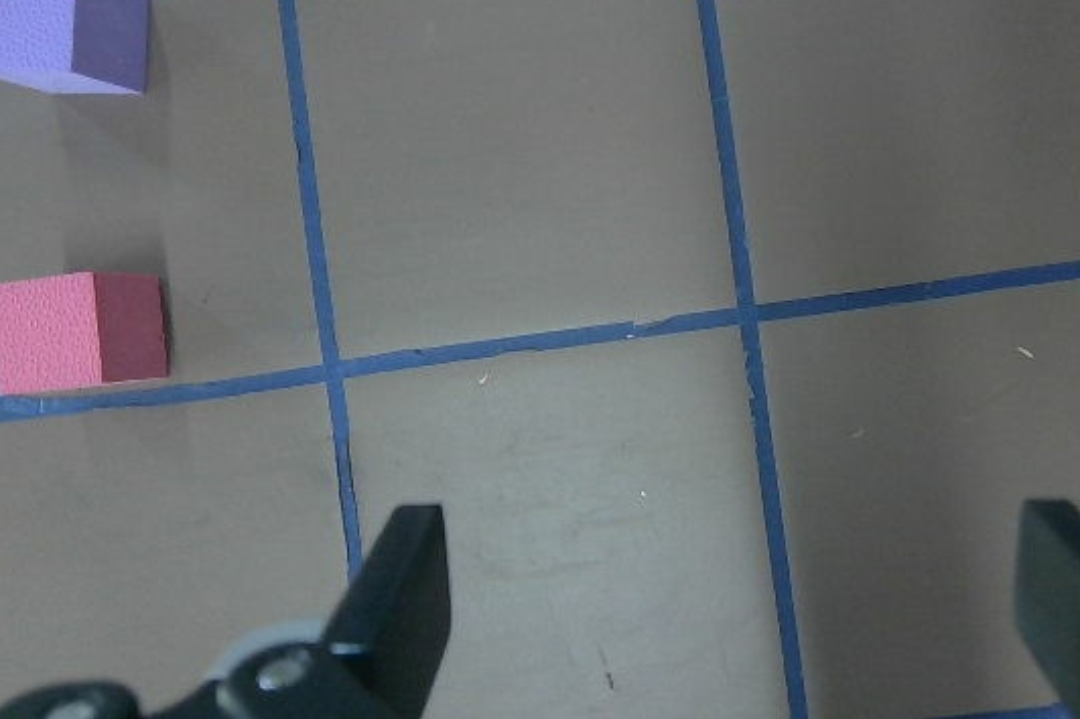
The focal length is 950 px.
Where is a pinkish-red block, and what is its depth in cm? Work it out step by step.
Location: (78, 332)
Edges: (76, 272), (84, 388)
Apparent size = sqrt((84 - 76)**2 + (388 - 272)**2) = 116 px
Physical size ~ 6.1 cm
Distance from the camera = focal length * physical size / apparent size = 950 * 6.1 / 116 = 50.0 cm
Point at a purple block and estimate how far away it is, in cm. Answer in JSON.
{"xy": [70, 25], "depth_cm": 49.5}
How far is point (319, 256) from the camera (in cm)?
54.7
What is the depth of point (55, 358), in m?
0.496
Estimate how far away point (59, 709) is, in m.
0.091
